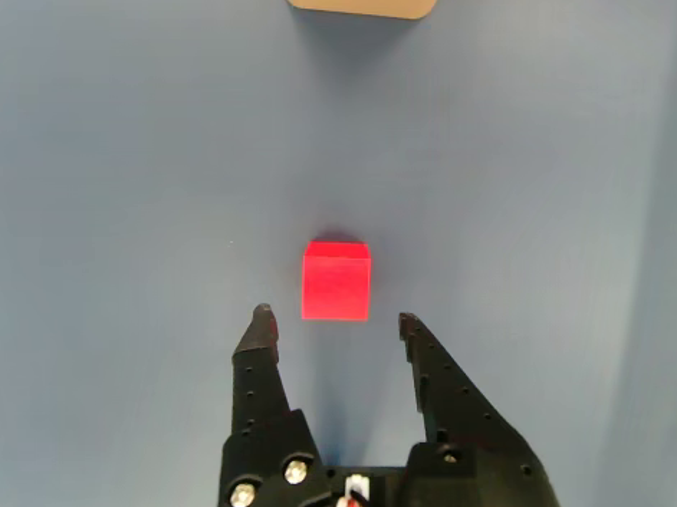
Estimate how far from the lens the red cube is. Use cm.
Estimated at 16.8 cm.

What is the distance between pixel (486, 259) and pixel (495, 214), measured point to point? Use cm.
They're about 2.5 cm apart.

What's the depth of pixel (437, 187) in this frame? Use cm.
18.5 cm, roughly.

